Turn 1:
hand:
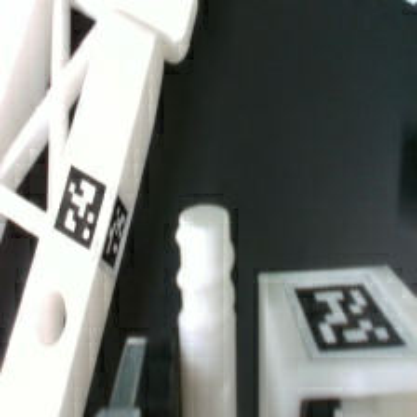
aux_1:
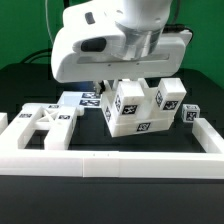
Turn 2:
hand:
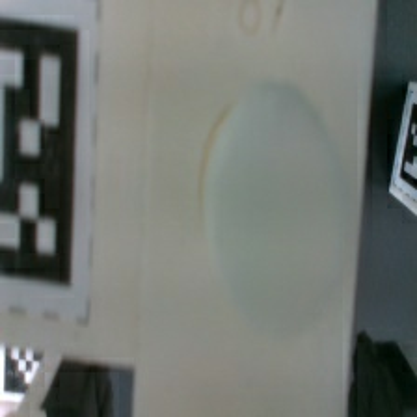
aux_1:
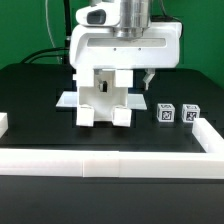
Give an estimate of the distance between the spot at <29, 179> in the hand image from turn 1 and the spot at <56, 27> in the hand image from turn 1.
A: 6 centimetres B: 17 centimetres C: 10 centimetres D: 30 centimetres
A
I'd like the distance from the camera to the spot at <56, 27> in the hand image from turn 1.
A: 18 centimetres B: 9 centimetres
A
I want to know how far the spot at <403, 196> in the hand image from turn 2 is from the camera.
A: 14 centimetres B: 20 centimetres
A
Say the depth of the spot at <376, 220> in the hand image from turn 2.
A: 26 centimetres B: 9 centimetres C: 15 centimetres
C
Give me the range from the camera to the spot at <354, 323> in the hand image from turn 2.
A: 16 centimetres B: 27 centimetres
A
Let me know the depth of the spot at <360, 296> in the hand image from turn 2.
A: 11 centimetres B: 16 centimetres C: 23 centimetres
B
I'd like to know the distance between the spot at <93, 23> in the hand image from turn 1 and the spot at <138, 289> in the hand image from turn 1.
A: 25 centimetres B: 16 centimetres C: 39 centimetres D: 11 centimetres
D
